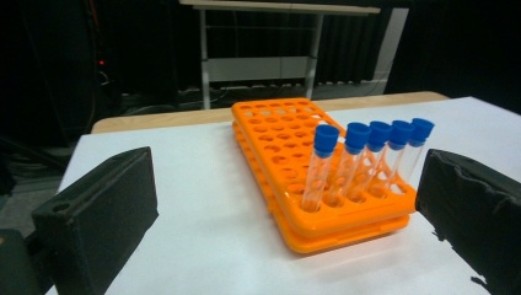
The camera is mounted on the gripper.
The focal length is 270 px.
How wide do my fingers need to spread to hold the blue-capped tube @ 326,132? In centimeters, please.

1.5 centimeters

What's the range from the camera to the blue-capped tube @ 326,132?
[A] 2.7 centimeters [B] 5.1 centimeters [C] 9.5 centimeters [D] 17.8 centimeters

D

